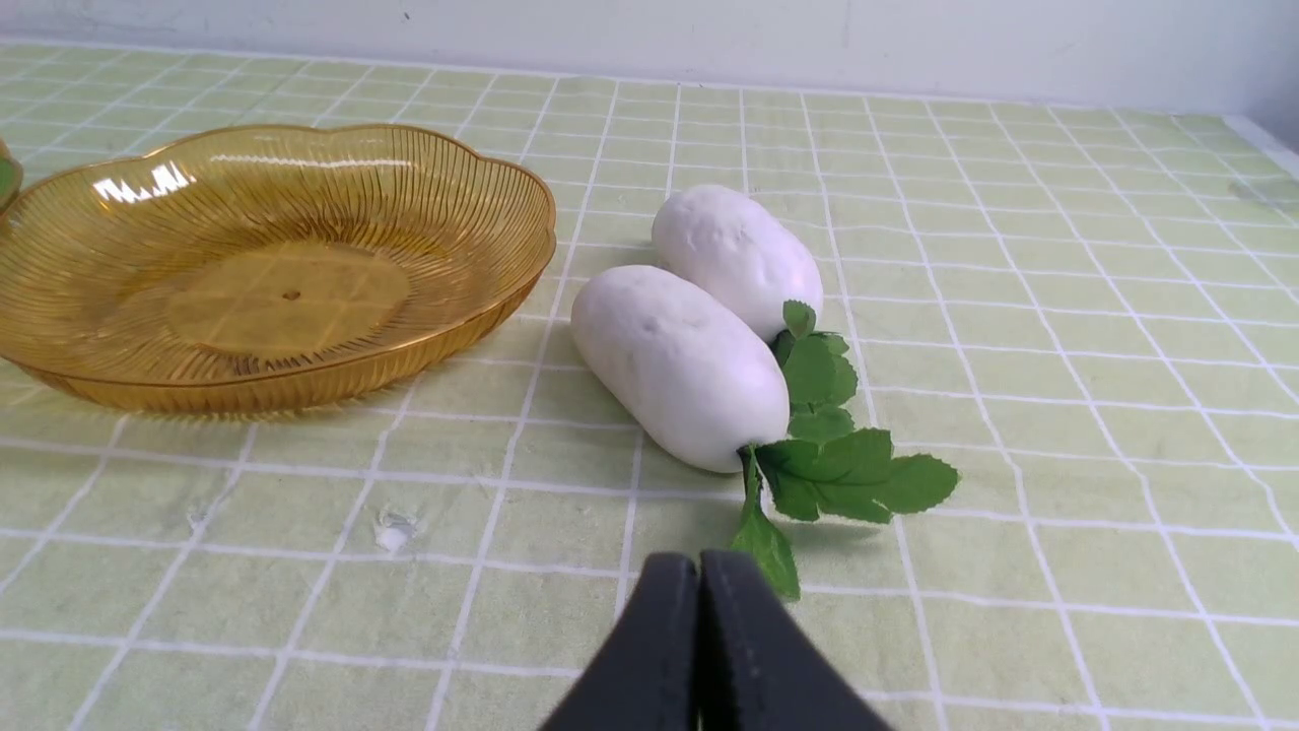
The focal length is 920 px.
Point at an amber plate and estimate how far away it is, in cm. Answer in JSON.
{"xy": [255, 270], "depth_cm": 45.2}
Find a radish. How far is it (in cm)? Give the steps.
Location: (678, 358)
Edges: (628, 411), (736, 315)
Apparent span = √((736 - 628)² + (411 - 315)²) = 144 px
Real span ≈ 5.5 cm
Distance = focal length × real span / apparent span = 920 × 5.5 / 144 = 35.1 cm
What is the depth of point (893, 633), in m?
0.291
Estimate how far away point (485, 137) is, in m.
0.615
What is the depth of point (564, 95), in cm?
69.0
